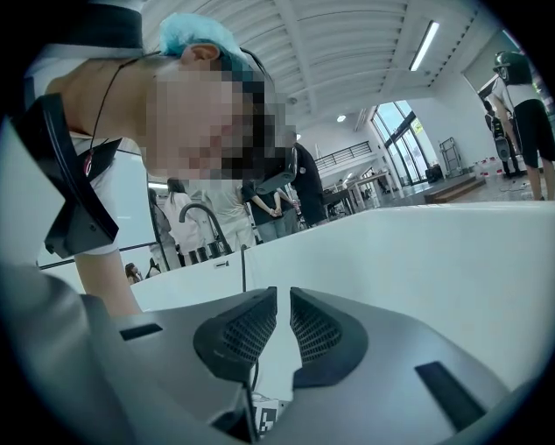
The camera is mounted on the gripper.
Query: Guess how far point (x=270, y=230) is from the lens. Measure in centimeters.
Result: 137.7
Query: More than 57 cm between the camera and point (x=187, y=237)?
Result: yes
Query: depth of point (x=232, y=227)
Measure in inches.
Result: 48.6
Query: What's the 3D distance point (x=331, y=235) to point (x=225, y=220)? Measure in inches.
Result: 40.9
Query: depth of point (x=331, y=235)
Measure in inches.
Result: 17.8
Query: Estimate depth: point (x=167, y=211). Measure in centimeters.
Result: 117.6
